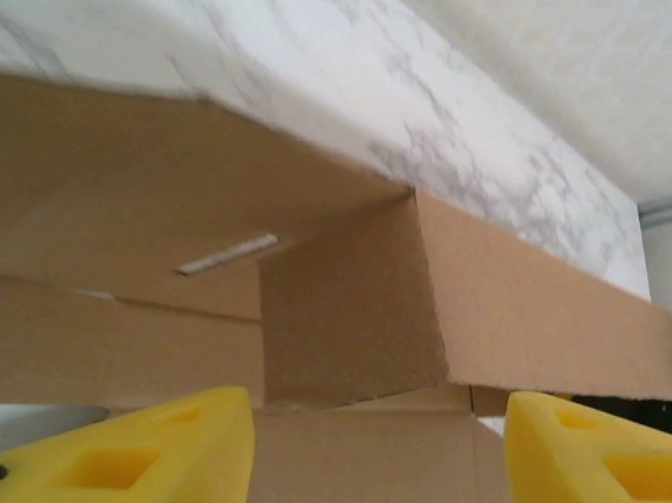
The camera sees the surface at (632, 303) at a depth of 24 cm.
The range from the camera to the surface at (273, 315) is 17 cm.
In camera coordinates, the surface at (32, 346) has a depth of 22 cm.
